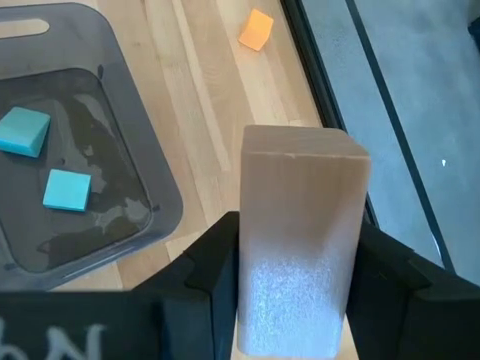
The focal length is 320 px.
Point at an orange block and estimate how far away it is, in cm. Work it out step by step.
Location: (254, 36)
Edge pixels: (246, 25), (268, 36)
Span in the image = √((268 - 246)² + (36 - 25)²) = 25 px
Physical span ≈ 3.0 cm
Distance = focal length · physical span / span in the image = 320 · 3.0 / 25 = 38.4 cm
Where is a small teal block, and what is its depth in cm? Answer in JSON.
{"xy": [16, 135], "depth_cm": 25.9}
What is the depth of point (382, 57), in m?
1.878
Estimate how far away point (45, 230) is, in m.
0.282
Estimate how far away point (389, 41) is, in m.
1.934
